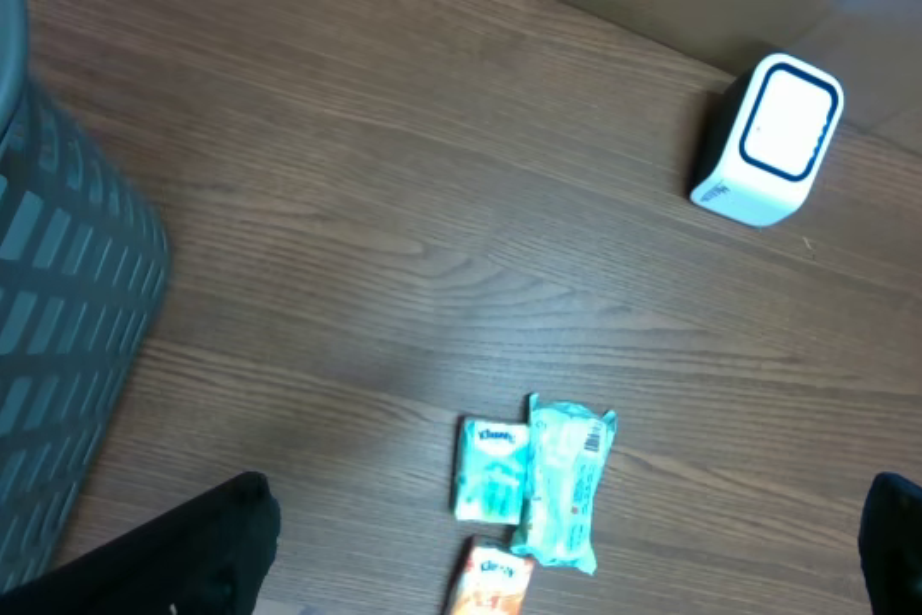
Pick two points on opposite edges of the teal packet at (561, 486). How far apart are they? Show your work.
Physical span ≈ 12.5 cm
Edges: (550, 565), (574, 403)
Span in the image = √((574 − 550)² + (565 − 403)²) = 164 px
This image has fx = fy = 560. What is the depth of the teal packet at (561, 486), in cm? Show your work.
Distance = focal length × physical span ÷ span in the image = 560 × 12.5 ÷ 164 = 42.7 cm
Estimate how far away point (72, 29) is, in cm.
40.0
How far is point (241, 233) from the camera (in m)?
0.415
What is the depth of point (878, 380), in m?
0.553
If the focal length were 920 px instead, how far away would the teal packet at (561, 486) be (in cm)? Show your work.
Distance = focal length × physical span ÷ span in the image = 920 × 12.5 ÷ 164 = 70.1 cm
